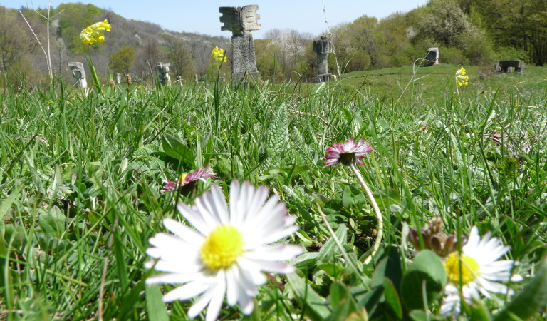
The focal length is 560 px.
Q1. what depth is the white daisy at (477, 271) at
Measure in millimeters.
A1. 131 mm.

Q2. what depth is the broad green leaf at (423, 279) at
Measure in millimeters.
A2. 126 mm.

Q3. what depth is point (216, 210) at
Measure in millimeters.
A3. 130 mm.

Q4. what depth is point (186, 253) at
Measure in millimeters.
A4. 125 mm.

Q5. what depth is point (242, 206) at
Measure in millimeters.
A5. 127 mm.

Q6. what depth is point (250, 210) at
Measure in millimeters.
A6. 127 mm.

